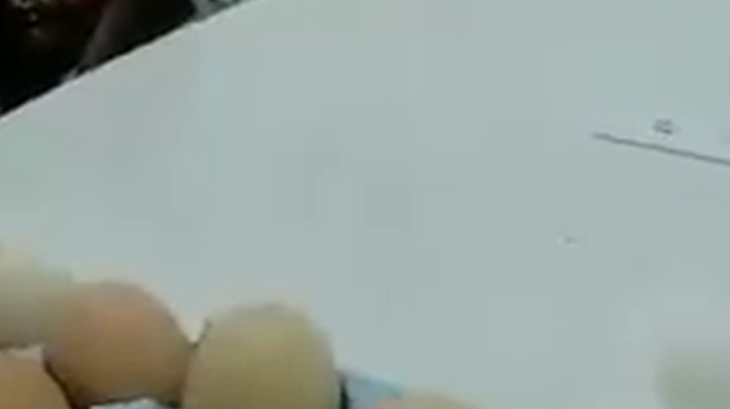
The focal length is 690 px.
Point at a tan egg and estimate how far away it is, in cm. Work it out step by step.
Pixel: (257, 387)
Endpoints: (183, 394), (339, 394)
Apparent span = 339 − 183 = 156 px
Physical span ≈ 3.9 cm
Depth = focal length × physical span ÷ apparent span = 690 × 3.9 ÷ 156 = 17.2 cm
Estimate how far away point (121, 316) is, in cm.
18.8
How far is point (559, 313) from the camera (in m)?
0.239
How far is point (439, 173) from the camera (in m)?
0.342
